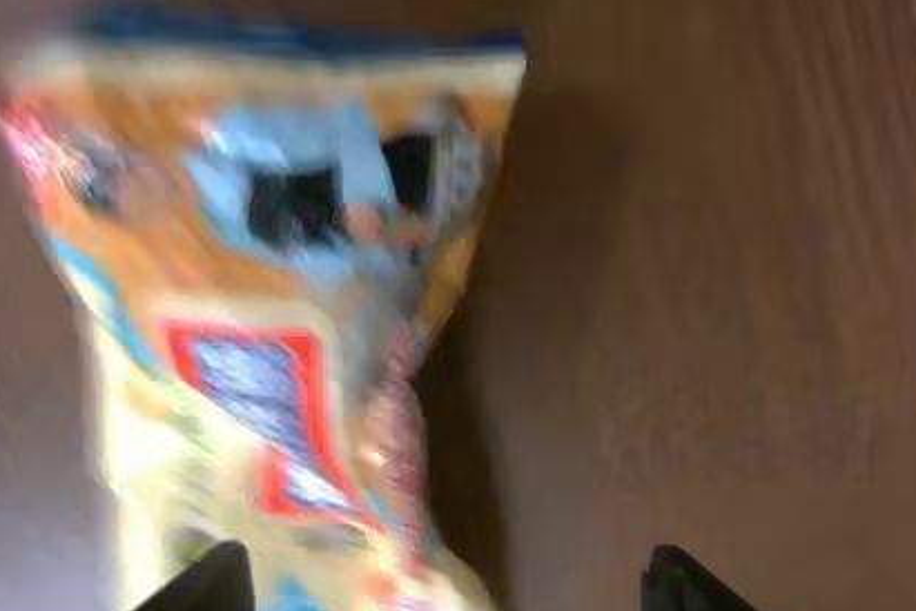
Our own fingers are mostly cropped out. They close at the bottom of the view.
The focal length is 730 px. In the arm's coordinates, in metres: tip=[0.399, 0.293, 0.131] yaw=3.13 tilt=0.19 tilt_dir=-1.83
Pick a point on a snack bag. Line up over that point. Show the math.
Snack bag: at (259, 161)
Where the gripper would land: (424, 322)
Offset right in the image ≈ -0.039 m
Offset up in the image ≈ 0.051 m
Image right, in the arm's axes = (cos(yaw), sin(yaw)) = (cos(3.13), sin(3.13)) = (-1.000, 0.012)
Image up, in the arm's axes = (-sin(yaw), cos(yaw)) = (-0.012, -1.000)
Move = offset right * image right + offset up * image up = -0.039 * (-1.000, 0.012) + 0.051 * (-0.012, -1.000) = (0.038, -0.051) m
New position = tip + move = (0.399, 0.293) + (0.038, -0.051) = (0.437, 0.242) m
Length of the move = sqrt(0.038^2 + (-0.051)^2) = 0.064 m
Lined up before the move (within 0.02 m)? 0.064 >= 0.02, so no
